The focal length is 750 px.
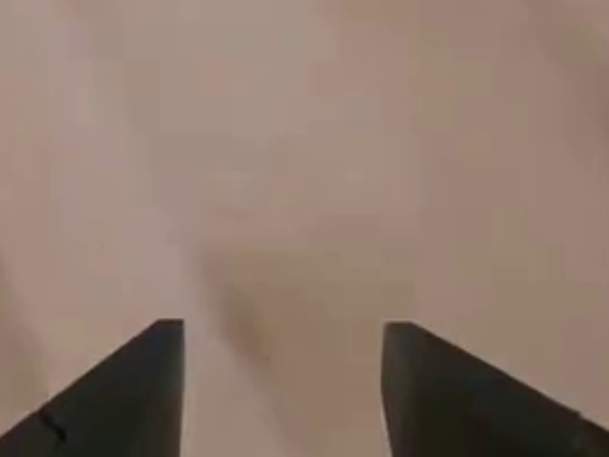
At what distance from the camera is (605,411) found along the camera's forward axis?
151 millimetres

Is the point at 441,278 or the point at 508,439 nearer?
the point at 508,439

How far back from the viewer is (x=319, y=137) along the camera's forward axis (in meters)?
0.160

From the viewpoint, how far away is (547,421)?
7.7cm

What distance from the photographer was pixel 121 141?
0.542 ft

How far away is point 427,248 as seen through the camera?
6.15 inches

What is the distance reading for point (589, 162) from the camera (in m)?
0.153

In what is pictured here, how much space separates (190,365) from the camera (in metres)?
0.161

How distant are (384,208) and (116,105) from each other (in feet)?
0.210

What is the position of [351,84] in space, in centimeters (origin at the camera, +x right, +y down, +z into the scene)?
(1.0, -3.0, 16.0)

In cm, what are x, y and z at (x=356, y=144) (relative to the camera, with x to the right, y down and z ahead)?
(1.0, -1.8, 15.9)

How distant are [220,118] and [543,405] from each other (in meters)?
0.102

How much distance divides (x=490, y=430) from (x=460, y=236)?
0.084 meters

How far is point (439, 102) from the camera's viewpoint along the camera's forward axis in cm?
15.7

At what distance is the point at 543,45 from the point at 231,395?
97 mm

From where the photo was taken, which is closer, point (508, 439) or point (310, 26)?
point (508, 439)

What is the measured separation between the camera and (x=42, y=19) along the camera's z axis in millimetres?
169

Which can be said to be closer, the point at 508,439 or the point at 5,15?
the point at 508,439

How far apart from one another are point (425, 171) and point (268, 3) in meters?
0.050

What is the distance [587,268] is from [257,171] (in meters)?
0.069

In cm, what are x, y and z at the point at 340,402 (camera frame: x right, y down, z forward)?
(0.7, 3.6, 15.7)
